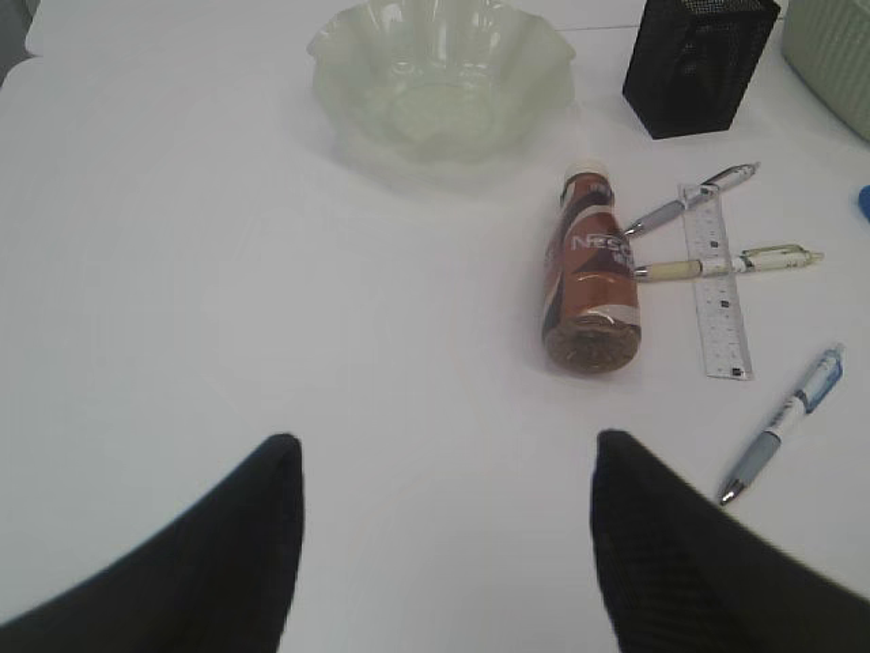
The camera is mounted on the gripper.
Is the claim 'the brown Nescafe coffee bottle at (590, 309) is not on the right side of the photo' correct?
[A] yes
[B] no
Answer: [B]
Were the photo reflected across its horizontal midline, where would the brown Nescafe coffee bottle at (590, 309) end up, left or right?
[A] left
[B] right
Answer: [B]
